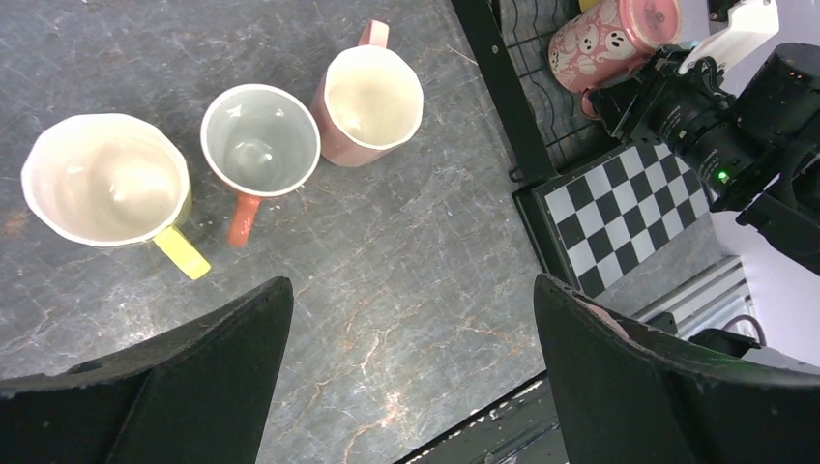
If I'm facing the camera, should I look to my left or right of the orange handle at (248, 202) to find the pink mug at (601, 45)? Left
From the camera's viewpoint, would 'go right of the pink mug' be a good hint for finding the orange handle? No
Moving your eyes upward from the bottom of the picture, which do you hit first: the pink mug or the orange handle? The orange handle
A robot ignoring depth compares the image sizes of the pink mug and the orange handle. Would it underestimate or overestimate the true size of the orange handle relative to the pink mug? Overestimate
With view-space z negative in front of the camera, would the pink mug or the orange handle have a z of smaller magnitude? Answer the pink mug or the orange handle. The orange handle
